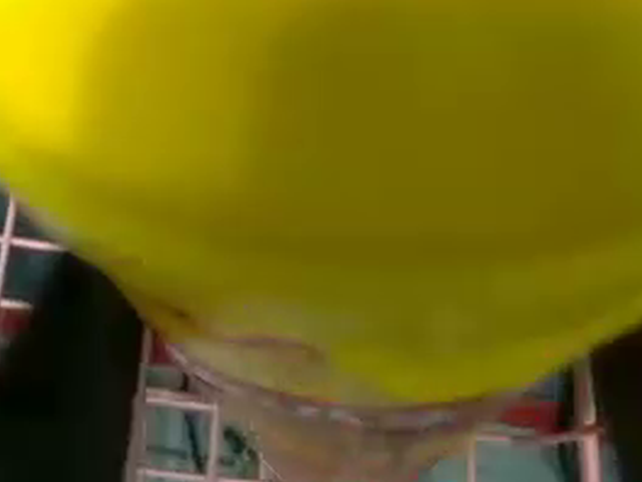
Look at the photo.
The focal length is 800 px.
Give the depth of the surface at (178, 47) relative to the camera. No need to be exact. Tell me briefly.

Approximately 43 millimeters.

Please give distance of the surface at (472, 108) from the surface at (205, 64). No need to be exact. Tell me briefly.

About 15 millimeters.

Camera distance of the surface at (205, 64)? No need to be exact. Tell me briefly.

Around 43 millimeters.

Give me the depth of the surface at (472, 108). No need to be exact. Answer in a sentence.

The depth is 43 millimeters.

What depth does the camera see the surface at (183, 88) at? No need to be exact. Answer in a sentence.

It's roughly 43 millimeters from the lens.

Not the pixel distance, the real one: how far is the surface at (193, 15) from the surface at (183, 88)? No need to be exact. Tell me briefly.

Best guess: 4 millimeters.

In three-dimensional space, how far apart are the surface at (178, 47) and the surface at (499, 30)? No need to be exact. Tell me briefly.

Somewhere around 17 millimeters.

